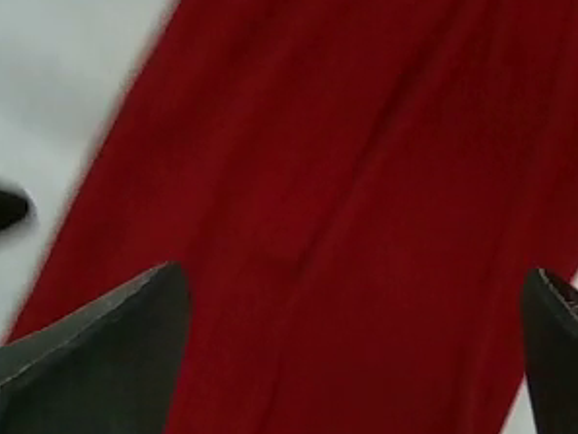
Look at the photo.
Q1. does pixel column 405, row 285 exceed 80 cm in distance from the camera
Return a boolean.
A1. false

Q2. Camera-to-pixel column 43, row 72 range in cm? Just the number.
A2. 42.0

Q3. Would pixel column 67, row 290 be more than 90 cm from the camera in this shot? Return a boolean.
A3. false

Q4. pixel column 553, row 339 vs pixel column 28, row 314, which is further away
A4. pixel column 28, row 314

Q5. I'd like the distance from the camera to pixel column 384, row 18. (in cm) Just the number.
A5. 35.7

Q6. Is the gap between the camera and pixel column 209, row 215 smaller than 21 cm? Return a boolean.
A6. false

